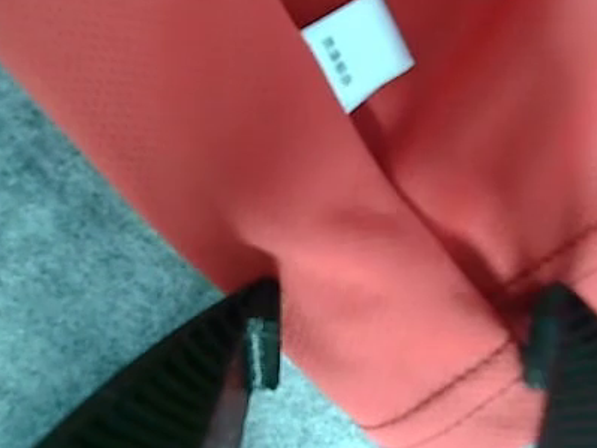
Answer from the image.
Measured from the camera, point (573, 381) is 9.6 cm away.
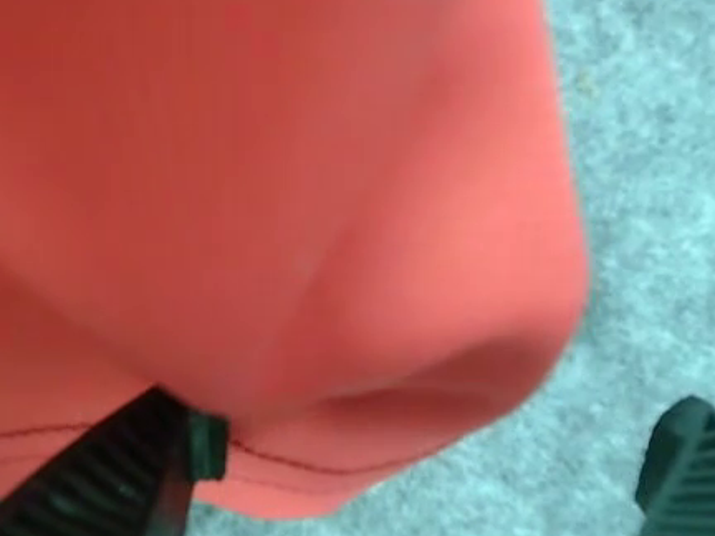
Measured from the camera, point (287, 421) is 12.6 cm away.
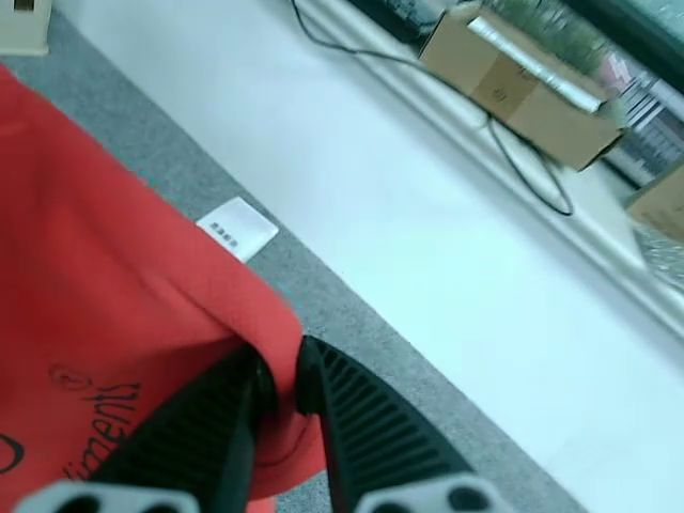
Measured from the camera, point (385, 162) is 53.6 cm away.
